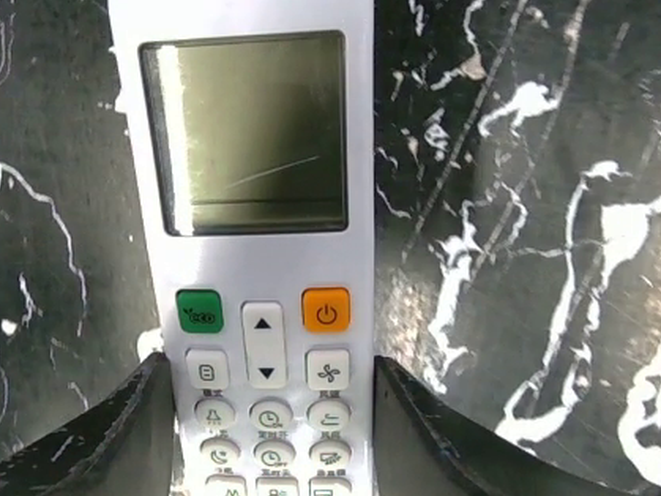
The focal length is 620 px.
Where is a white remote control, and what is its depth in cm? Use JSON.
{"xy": [242, 30], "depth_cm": 10.4}
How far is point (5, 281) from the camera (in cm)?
22.1
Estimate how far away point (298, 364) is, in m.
0.132
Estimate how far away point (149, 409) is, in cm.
11.0
